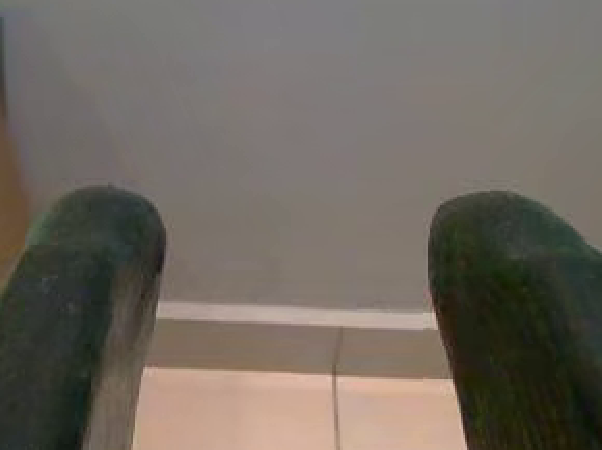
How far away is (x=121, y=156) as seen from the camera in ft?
2.50

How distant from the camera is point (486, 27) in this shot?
65.8cm

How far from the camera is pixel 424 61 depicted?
26.87 inches

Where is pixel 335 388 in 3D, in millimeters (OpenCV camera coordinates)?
(36, 180, 957)

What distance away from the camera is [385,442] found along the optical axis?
921 millimetres

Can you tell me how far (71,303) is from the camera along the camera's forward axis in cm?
6.9

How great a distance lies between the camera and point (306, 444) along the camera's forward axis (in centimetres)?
91.1

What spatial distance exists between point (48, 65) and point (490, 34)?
0.36 m

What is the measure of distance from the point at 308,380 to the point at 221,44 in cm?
43.9

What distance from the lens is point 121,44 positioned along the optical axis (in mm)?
670

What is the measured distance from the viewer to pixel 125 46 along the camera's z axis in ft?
2.20

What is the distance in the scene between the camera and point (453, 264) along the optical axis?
0.10 meters

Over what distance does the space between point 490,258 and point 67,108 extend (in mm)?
681

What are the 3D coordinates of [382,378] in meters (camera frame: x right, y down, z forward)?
(0.090, 0.171, 0.977)

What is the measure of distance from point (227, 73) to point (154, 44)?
6.5 cm

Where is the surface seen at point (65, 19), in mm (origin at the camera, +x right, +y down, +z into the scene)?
(-187, -162, 650)
